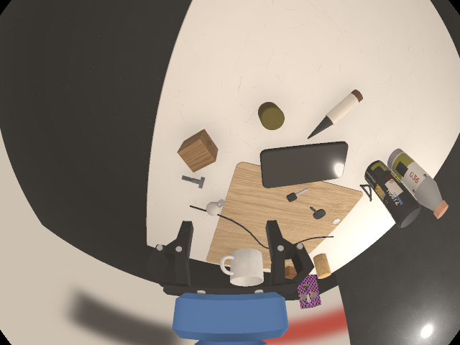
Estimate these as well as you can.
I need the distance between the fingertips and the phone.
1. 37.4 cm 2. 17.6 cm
2
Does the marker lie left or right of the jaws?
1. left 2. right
2
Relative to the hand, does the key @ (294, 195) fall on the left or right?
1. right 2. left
1
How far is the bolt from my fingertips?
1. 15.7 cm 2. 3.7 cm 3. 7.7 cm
1
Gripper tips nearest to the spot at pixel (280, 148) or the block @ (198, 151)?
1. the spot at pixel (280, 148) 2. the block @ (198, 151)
2
